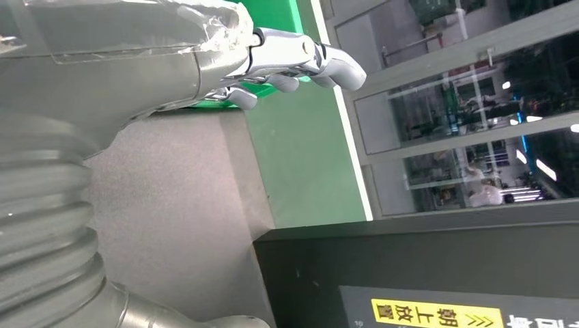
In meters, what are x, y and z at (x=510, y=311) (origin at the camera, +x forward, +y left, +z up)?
(0.192, -0.145, -0.096)

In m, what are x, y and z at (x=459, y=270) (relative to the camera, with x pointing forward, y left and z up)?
(0.204, -0.119, -0.073)

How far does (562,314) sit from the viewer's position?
0.177 metres

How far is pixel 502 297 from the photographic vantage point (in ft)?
0.632

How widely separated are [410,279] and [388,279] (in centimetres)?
1.7

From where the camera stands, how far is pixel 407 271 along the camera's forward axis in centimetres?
22.4

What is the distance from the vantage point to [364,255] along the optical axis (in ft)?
0.790

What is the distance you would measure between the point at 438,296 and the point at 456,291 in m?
0.014

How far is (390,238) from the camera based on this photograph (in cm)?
22.7

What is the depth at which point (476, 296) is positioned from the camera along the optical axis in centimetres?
20.1

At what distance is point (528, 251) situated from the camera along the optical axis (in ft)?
0.593

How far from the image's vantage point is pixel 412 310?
0.227 m

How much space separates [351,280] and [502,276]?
10.8cm

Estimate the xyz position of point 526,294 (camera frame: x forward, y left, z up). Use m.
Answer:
(0.185, -0.150, -0.081)

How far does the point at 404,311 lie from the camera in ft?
0.756

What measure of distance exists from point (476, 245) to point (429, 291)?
50mm
